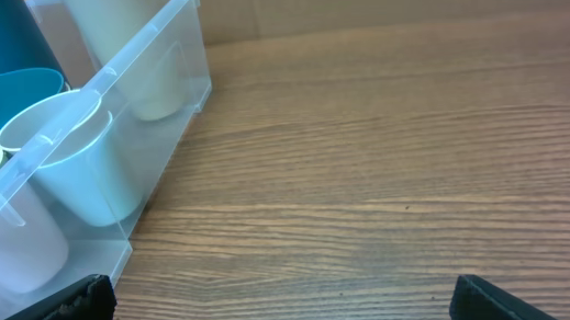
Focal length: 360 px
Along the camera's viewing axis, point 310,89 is 45 centimetres out.
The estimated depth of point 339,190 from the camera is 32 centimetres.
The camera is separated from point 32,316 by 7 centimetres.
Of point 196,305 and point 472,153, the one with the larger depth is point 472,153.
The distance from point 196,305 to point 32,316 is 20 centimetres.
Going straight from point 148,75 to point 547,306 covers 34 centimetres.
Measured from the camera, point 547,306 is 22 centimetres away.
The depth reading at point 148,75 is 32 centimetres.
